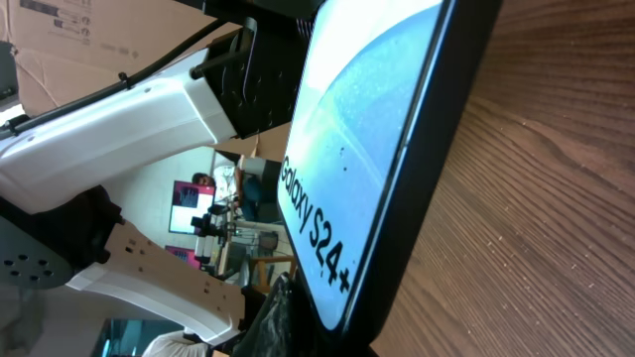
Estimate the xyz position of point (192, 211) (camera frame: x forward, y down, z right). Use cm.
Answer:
(307.8, 33.1, -116.5)

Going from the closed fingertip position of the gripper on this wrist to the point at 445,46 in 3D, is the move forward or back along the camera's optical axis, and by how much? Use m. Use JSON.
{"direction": "back", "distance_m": 0.053}

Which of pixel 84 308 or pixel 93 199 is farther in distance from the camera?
pixel 84 308

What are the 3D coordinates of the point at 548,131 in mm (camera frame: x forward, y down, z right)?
(222, -32, 162)

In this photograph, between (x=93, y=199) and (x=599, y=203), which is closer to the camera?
(x=599, y=203)

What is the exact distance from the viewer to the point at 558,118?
8.54 inches

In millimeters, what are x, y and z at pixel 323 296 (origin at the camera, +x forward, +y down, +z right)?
(65, 24, 2)

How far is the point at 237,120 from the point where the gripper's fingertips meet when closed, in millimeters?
156

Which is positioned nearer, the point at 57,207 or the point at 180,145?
the point at 180,145

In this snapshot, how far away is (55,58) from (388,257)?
2.967 ft

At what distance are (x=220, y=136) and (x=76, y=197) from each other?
0.553ft

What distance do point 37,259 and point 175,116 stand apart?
180mm

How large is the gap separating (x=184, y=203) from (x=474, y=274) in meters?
3.154

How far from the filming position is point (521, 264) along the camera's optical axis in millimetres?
223

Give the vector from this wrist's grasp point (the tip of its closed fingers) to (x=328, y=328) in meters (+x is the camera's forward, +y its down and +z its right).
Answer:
(-0.032, -0.005, 0.003)

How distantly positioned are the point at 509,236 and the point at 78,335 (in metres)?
4.443

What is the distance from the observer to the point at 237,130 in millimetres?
226

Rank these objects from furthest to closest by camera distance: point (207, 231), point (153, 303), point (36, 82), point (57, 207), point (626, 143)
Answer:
1. point (207, 231)
2. point (36, 82)
3. point (153, 303)
4. point (57, 207)
5. point (626, 143)

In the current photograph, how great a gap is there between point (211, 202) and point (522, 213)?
10.039 feet

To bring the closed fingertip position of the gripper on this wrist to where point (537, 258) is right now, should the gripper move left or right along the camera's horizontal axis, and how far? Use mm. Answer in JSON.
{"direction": "right", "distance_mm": 149}

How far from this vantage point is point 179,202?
10.146 ft

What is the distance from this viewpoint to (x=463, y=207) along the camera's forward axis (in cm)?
28.3

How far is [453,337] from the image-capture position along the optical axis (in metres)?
0.267

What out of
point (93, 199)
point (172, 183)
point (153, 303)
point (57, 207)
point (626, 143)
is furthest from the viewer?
point (172, 183)

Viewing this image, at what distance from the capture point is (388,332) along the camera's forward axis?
1.159 ft

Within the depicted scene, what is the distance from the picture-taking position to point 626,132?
0.180 meters

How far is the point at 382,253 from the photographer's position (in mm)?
49
